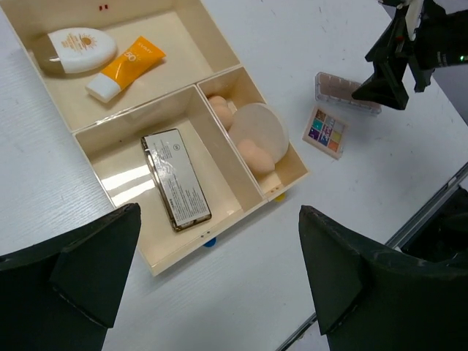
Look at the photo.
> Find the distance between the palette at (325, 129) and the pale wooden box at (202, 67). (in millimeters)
221 mm.
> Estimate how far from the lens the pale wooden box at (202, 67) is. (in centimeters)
43.3 cm.
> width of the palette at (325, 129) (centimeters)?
6.7 cm.
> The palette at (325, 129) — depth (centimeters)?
47.1 cm.
